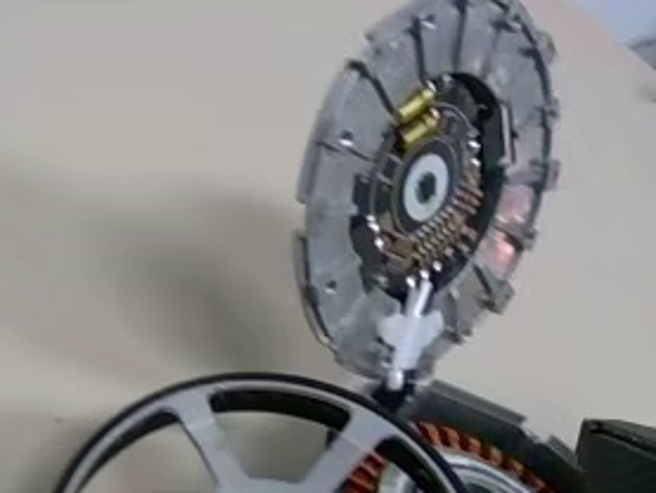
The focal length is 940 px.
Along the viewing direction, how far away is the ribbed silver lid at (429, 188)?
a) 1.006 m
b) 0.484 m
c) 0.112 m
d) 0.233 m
d)
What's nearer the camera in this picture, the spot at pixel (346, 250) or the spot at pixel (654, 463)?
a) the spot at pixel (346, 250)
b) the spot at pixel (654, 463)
b)
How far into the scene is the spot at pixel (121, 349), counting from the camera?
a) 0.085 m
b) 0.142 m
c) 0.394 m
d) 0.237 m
d)
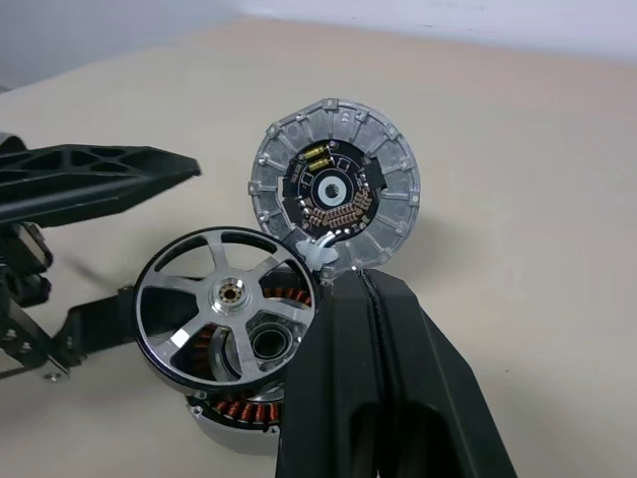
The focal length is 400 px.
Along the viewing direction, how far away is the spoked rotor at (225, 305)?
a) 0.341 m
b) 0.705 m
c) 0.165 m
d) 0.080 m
c)
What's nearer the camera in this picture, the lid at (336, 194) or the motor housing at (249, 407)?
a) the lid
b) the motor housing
b)
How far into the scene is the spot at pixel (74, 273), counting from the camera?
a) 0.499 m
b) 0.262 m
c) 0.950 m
b)
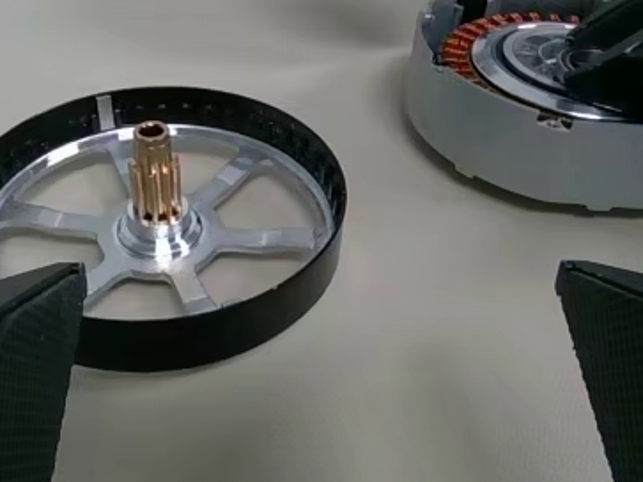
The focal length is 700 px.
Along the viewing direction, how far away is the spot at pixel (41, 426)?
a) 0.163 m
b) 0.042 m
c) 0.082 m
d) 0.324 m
c)
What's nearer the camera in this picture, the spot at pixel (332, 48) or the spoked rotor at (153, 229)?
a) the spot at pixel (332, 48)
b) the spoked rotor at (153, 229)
b)
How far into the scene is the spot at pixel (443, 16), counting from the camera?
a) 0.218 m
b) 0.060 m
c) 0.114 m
a)
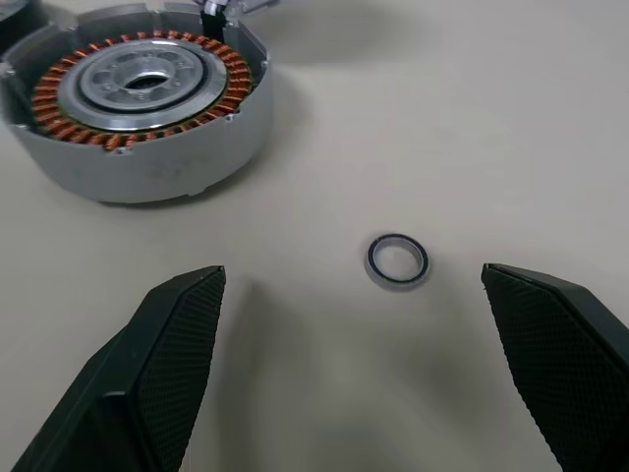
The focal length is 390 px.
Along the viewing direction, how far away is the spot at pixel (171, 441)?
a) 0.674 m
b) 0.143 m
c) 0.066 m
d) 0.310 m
c)
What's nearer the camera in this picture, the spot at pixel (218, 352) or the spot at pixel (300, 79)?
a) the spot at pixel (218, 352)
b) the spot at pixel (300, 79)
a)
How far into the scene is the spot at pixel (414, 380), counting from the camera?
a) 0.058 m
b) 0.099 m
b)
